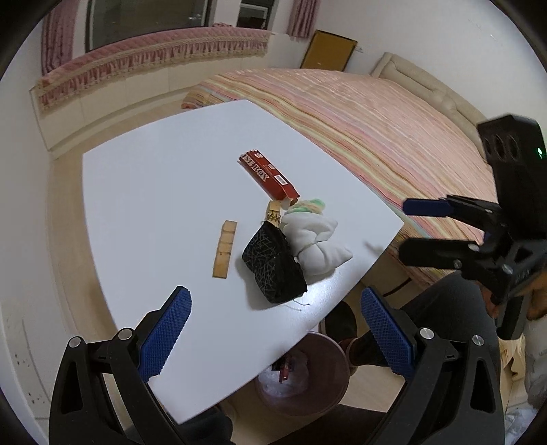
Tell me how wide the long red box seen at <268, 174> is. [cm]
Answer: 2.7
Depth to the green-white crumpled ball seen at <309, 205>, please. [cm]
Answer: 21.0
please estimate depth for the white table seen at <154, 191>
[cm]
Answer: 20.5
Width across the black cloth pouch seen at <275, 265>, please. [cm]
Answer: 3.3
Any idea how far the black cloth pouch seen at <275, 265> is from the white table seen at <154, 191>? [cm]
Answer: 16.2
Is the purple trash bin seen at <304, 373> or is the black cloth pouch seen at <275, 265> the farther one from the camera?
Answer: purple trash bin
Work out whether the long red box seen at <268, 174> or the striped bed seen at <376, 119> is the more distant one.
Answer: striped bed
